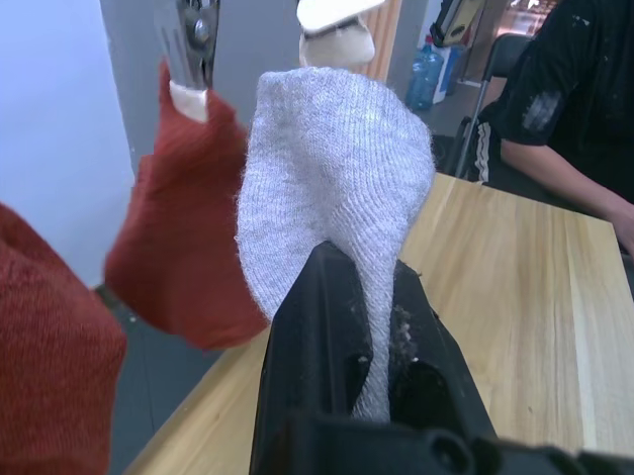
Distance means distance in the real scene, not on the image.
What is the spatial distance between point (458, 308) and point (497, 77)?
0.71 metres

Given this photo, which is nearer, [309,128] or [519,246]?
[309,128]

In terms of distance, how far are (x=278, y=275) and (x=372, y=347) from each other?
45 mm

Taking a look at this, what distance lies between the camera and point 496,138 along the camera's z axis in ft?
2.89

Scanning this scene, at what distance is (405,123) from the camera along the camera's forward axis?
98mm

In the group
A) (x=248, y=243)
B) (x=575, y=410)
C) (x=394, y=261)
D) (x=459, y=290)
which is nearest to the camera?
(x=394, y=261)

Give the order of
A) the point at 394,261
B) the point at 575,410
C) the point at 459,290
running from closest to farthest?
1. the point at 394,261
2. the point at 575,410
3. the point at 459,290

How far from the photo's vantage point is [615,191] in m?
0.81

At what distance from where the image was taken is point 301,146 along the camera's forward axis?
101 millimetres

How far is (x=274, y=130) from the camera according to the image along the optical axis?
11.1cm

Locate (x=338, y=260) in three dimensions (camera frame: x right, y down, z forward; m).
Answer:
(0.004, 0.004, 0.074)

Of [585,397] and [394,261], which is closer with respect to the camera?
[394,261]

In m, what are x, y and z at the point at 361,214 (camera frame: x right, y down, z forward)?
(0.009, -0.004, 0.079)

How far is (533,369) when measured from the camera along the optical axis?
0.29 metres

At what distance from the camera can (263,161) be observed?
0.11m

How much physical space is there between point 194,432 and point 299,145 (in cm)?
20.0

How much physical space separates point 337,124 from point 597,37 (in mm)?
890

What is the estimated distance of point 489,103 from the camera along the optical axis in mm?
879

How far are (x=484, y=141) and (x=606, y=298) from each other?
62.8cm

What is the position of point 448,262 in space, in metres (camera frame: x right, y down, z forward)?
(0.132, 0.025, 0.401)

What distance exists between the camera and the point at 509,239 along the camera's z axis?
425 mm

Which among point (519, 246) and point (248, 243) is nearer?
point (248, 243)

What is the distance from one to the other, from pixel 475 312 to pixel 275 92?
0.984 feet
